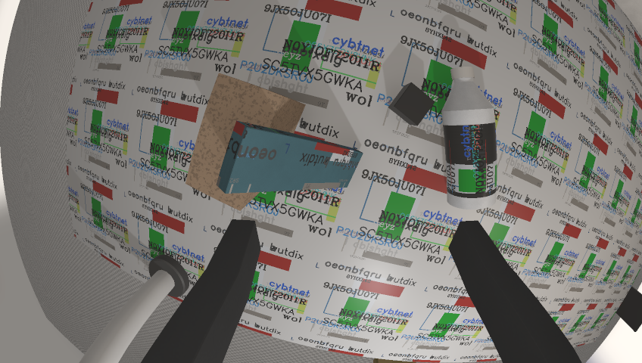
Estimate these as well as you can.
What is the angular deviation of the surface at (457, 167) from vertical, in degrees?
31
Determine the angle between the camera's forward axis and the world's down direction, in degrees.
15
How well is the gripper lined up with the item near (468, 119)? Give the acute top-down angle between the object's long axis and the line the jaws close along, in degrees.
80
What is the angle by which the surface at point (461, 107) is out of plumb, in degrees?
40
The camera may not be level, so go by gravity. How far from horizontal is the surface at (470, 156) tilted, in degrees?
30
